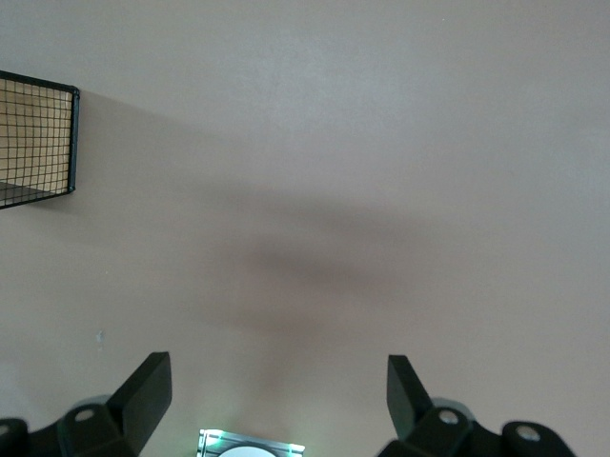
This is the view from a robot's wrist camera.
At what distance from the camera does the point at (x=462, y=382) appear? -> Looks like 64.4 centimeters.
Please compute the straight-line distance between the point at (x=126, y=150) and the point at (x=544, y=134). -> I get 62.4 centimeters.
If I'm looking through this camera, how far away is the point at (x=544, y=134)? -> 53.7 centimeters.
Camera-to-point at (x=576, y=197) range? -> It's 55.9 centimeters away.
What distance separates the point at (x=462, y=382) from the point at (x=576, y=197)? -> Estimated: 35.7 centimeters.
